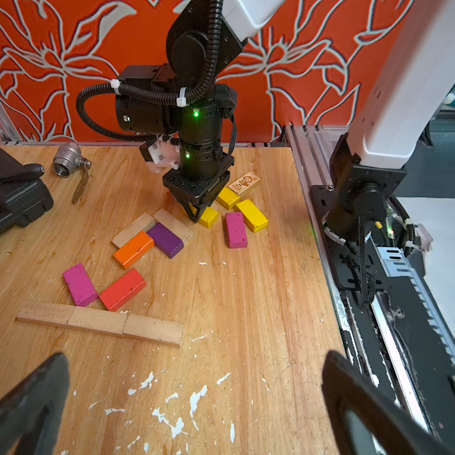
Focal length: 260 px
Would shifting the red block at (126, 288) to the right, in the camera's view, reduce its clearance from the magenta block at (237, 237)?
Yes.

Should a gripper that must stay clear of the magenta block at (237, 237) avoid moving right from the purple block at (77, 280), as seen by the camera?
Yes.

